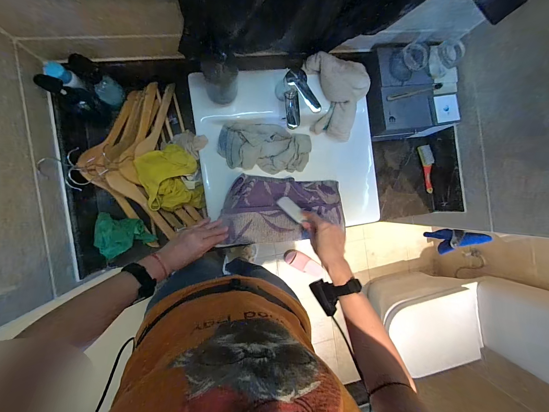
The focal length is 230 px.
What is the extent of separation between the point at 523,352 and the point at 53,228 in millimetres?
1647

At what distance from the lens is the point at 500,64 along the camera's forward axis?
0.61 meters

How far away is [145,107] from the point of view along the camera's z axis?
59.5 cm

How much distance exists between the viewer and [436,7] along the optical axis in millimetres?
561

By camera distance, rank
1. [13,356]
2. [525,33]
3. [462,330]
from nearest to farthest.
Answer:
[13,356] < [525,33] < [462,330]

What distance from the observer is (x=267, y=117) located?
59.3cm

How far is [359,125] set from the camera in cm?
62.8

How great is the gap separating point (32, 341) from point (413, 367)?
1690 mm

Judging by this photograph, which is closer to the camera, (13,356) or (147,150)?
(13,356)

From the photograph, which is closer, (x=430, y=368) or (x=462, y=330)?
(x=462, y=330)

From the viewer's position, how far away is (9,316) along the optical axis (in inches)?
14.54

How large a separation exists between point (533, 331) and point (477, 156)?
0.81 m

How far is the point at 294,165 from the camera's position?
0.66 metres

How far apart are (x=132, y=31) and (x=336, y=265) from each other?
2.104 feet

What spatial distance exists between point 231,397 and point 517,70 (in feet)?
2.94

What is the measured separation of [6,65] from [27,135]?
12.2 centimetres

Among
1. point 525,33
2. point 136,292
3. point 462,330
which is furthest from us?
point 462,330

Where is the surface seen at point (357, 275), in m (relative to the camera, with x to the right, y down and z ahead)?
(0.511, 0.429, 1.437)

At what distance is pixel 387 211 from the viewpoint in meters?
0.77

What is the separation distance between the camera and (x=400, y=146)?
30.09 inches

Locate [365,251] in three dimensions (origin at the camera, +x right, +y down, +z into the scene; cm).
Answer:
(56.4, 28.2, 143.0)

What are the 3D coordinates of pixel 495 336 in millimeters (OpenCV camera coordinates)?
(1009, 598, 1060)

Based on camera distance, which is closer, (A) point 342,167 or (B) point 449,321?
(A) point 342,167
